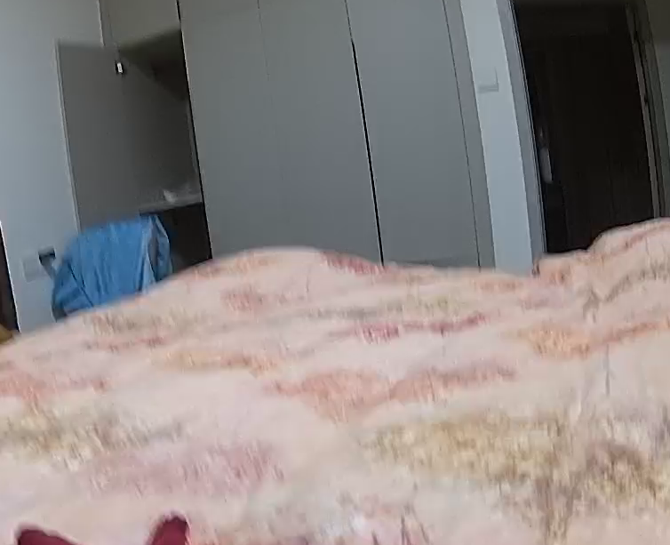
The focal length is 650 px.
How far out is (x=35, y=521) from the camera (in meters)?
0.423

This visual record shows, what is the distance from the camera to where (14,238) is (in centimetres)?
250.6

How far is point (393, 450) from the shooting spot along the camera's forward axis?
47.1cm

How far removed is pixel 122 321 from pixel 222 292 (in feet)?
0.815

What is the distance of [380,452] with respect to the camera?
471mm

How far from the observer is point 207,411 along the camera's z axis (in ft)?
2.124

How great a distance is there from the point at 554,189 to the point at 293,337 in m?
3.453

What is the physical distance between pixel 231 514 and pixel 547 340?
0.467 m

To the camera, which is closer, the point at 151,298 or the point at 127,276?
the point at 151,298

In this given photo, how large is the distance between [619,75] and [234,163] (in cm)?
263.2

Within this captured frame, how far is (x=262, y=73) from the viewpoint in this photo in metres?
2.951

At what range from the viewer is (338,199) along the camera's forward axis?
2.914m

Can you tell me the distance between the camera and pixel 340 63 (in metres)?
2.846

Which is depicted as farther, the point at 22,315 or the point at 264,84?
the point at 264,84

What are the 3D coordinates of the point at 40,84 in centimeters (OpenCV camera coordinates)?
(-131.6, -92.4, 273.0)

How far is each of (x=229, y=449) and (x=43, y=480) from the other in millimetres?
166

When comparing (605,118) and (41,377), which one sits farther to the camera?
(605,118)

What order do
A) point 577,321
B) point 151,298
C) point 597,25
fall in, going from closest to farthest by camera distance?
point 577,321
point 151,298
point 597,25

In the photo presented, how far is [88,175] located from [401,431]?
282.1cm

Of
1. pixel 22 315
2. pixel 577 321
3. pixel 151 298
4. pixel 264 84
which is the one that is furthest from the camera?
pixel 264 84

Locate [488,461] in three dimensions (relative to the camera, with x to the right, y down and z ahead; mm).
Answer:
(108, 128, 432)

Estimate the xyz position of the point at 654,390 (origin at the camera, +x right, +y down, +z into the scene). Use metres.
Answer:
(0.270, 0.088, 0.501)

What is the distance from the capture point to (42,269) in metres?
2.637
